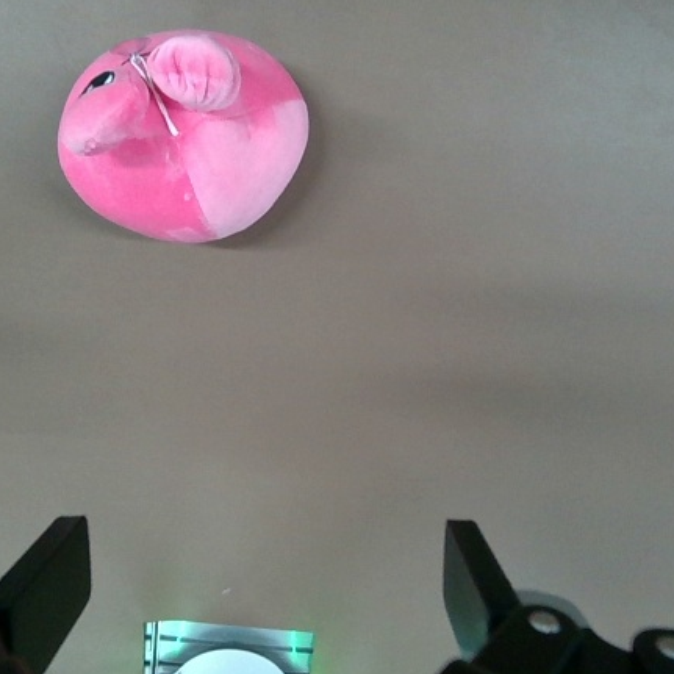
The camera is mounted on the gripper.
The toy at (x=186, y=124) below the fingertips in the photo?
No.

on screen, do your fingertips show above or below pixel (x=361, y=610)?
In the camera image, the fingertips are above pixel (x=361, y=610).

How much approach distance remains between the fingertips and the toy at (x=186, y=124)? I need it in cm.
24.5cm along the approach axis.

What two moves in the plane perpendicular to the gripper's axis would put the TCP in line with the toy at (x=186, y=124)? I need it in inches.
Shift 2.7in left and 6.1in up.

